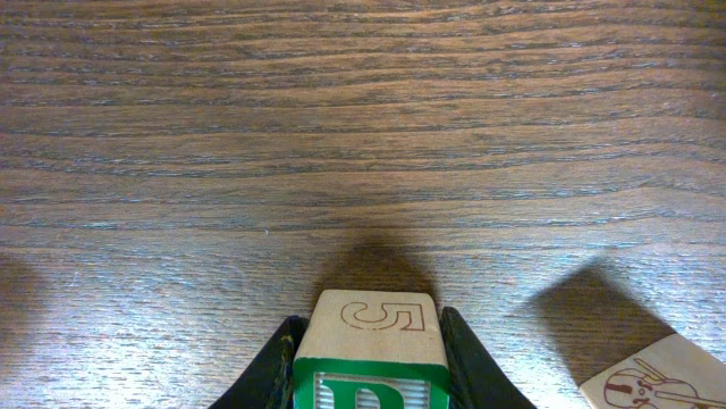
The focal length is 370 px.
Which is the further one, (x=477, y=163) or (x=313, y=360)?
(x=477, y=163)

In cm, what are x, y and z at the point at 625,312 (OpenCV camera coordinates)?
(7.1, 2.9, 9.9)

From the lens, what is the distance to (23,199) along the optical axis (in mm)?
99

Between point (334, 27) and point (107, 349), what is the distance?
0.111 meters

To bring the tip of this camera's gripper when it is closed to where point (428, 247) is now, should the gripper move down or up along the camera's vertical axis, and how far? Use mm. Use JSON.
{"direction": "up", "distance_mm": 23}

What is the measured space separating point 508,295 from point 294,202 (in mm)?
63

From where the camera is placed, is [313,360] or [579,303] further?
[579,303]

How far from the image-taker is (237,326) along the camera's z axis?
0.104 meters

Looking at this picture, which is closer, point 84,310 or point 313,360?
point 313,360

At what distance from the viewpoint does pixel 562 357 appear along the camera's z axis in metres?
0.102

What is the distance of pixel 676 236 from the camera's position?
0.310ft

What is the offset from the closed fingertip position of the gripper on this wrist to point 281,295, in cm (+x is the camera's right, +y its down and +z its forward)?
(-2.2, -0.9, 0.7)

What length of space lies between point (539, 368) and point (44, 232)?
14.3cm

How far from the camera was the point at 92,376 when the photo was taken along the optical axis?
0.109 m

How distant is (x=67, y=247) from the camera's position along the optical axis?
0.101m

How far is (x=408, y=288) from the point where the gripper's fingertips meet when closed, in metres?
0.018

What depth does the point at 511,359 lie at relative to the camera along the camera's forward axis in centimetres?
10.3

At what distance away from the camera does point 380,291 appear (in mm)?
100

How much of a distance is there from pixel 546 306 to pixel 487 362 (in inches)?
1.62

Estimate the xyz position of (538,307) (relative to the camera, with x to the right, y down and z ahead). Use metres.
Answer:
(0.047, 0.028, 0.100)

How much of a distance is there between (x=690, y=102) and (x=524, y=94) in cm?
4.1

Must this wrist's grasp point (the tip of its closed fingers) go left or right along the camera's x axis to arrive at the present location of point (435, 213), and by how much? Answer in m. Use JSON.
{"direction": "right", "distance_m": 0.019}

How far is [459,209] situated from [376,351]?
4.2 cm

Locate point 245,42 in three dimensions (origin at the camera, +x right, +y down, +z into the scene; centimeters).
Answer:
(-2.9, -4.0, 8.9)

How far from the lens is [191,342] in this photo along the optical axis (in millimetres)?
106
